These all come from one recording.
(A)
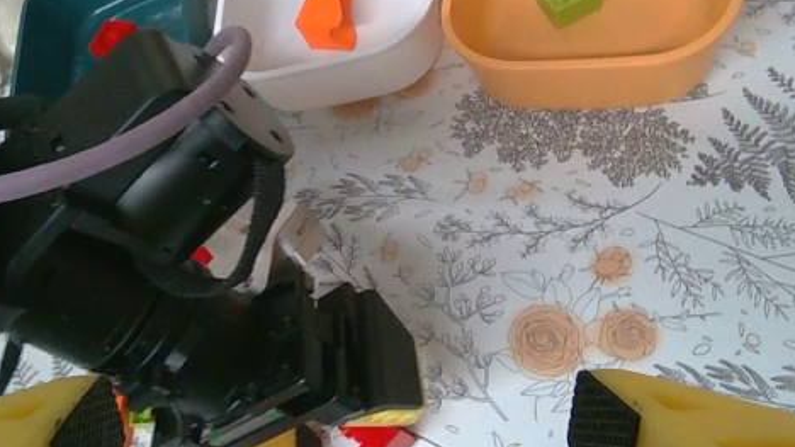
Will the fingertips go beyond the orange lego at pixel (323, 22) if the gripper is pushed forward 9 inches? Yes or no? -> No.
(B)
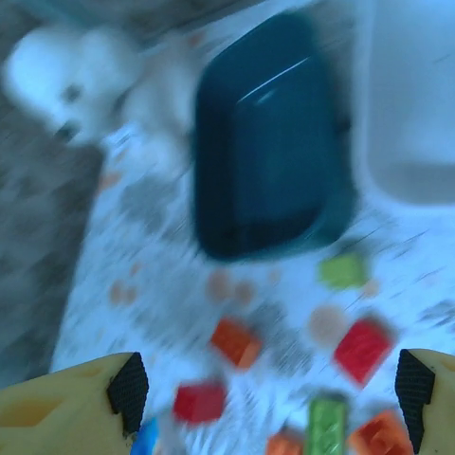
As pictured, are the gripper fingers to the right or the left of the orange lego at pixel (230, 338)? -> right
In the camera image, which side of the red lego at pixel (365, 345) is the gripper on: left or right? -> left
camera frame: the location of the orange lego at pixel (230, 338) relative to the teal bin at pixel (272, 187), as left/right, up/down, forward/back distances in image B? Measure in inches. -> 1.7 left, then 6.1 down, then 1.4 back
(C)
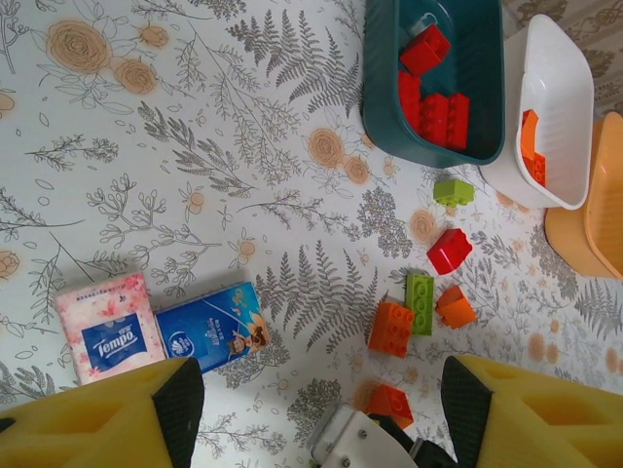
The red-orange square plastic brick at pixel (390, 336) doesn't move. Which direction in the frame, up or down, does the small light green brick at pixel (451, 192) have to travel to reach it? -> down
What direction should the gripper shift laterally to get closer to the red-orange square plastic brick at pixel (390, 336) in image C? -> right
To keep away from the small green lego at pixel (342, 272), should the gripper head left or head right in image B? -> left
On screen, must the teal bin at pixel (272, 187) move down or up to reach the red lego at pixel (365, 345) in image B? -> down
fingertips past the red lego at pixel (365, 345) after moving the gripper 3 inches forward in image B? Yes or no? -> No.
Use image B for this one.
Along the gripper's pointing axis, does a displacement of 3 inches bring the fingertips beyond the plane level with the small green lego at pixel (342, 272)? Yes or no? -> No.
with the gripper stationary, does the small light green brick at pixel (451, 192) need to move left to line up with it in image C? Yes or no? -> Yes.
